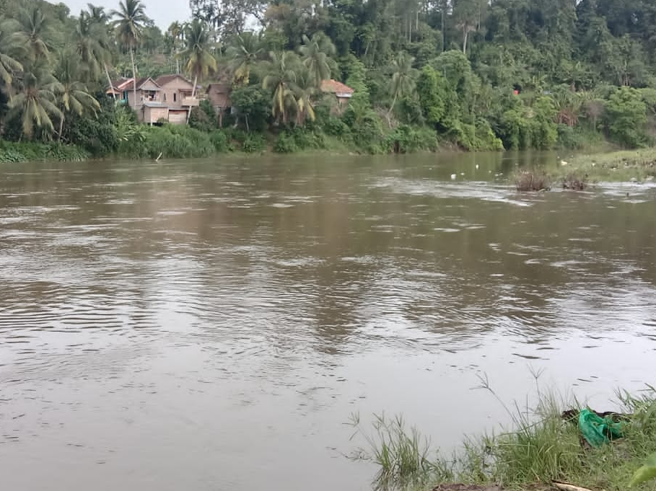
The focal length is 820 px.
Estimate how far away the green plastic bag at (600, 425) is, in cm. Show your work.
Opposite edges: (578, 427), (622, 427)
Physical span ≈ 23.5 cm
Apparent span = 622 - 578 = 44 px
Distance from the camera = focal length * physical span / apparent span = 820 * 23.5 / 44 = 438.0 cm
